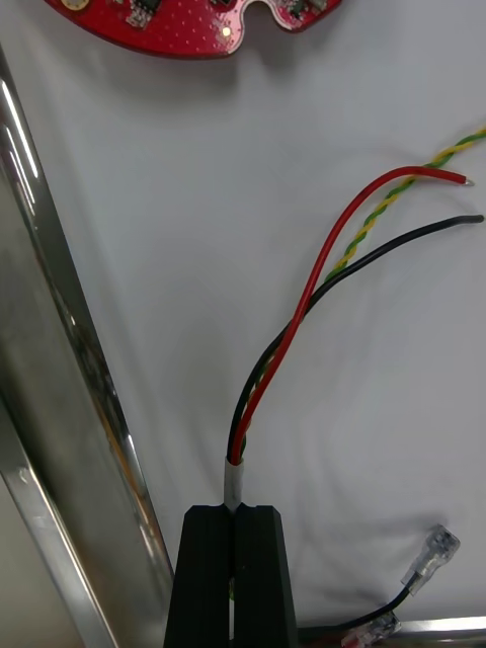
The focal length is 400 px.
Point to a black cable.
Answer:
[430,554]

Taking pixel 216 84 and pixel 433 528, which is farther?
pixel 433 528

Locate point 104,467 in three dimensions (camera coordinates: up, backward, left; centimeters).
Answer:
(-4.4, -12.2, 4.0)

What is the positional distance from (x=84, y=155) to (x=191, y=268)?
0.041m

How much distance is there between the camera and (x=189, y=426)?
12.8 cm

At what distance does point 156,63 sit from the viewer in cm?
9.6

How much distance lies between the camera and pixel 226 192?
0.104 meters

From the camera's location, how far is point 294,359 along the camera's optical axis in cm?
11.7

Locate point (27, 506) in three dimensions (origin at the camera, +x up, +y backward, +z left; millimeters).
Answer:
(-49, -105, 55)

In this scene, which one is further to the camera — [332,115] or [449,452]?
[449,452]

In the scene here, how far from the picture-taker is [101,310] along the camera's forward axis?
11.8cm

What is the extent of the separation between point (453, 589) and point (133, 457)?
4.79 inches

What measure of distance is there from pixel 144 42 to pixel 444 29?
0.067 meters

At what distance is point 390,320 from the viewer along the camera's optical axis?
0.111m

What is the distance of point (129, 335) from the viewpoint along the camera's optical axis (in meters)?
0.120

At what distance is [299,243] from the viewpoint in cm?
10.7

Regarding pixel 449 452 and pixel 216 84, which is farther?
pixel 449 452

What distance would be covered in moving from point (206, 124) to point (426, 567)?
0.159 m
